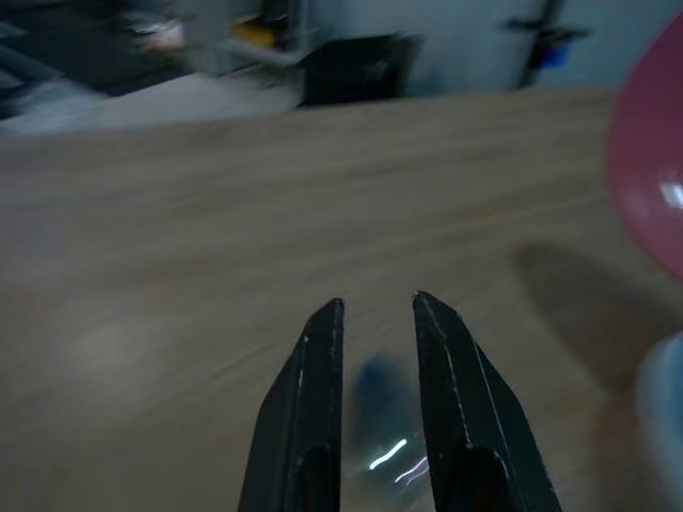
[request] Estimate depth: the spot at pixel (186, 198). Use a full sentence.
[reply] From the lens, the spot at pixel (186, 198) is about 37.7 centimeters away.
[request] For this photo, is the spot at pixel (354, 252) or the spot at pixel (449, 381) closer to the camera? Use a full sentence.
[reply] Out of the spot at pixel (354, 252) and the spot at pixel (449, 381), closest to the camera is the spot at pixel (449, 381).
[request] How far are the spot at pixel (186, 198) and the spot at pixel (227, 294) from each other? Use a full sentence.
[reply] distance from the spot at pixel (186, 198) to the spot at pixel (227, 294) is roughly 12.6 centimeters
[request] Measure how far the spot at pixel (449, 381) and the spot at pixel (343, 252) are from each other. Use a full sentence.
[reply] The segment joining the spot at pixel (449, 381) and the spot at pixel (343, 252) has a length of 26.5 centimeters.
